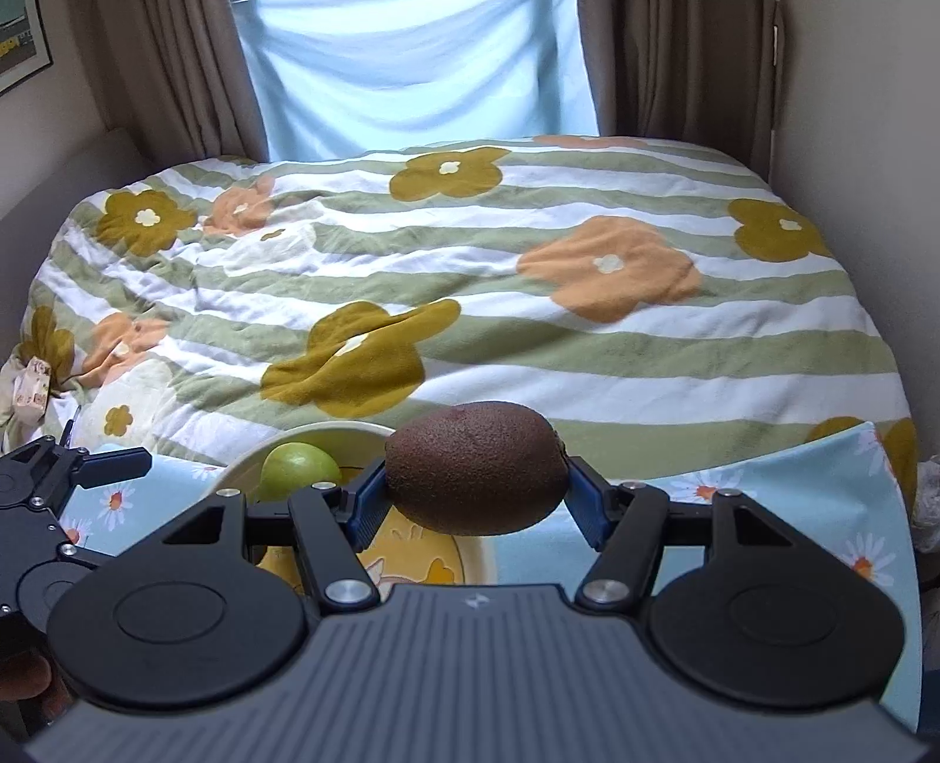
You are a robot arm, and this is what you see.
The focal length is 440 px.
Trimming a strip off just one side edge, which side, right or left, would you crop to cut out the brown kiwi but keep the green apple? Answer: right
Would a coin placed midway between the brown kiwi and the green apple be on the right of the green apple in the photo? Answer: yes
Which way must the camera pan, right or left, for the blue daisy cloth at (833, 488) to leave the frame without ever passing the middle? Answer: left
